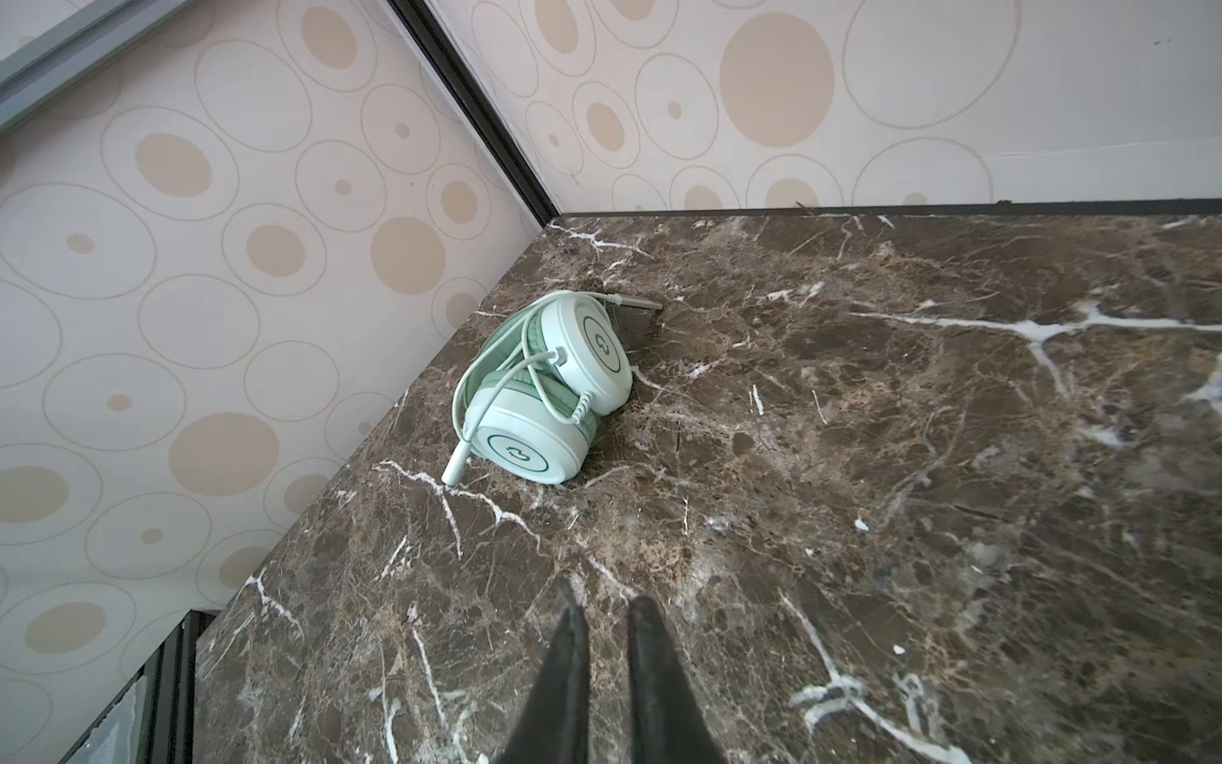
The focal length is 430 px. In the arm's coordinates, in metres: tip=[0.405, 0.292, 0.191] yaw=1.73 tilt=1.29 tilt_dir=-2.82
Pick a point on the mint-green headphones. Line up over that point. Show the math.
Mint-green headphones: at (549, 390)
Where the gripper would land: (782, 730)
Error right in the picture ≈ -0.095 m
Error up in the picture ≈ 0.179 m
Picture right, in the arm's axes = (cos(yaw), sin(yaw)) = (cos(1.73), sin(1.73)) = (-0.159, 0.987)
Picture up, in the arm's axes = (-sin(yaw), cos(yaw)) = (-0.987, -0.159)
Move = error right * picture right + error up * picture up = -0.095 * (-0.159, 0.987) + 0.179 * (-0.987, -0.159) = (-0.162, -0.122) m
Target = tip + move = (0.405, 0.292) + (-0.162, -0.122) = (0.243, 0.170) m
Length of the move = sqrt((-0.162)^2 + (-0.122)^2) = 0.203 m
Lined up already (within 0.02 m)? 0.203 >= 0.02, so no
